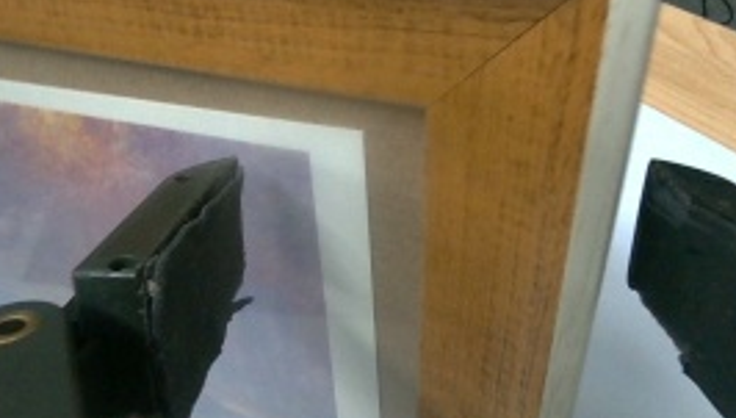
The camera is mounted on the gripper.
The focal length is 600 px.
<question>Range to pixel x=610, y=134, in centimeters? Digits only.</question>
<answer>7</answer>
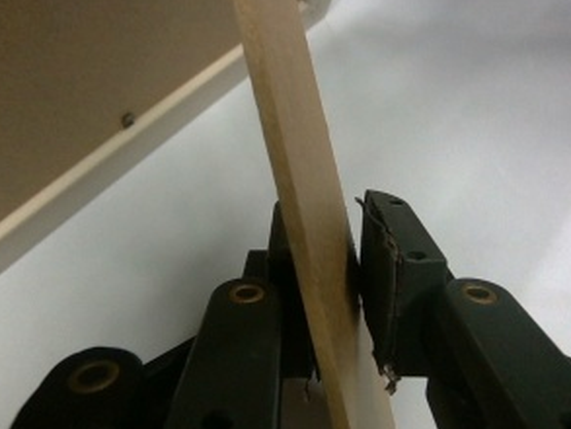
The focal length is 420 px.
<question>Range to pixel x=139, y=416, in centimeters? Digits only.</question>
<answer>6</answer>
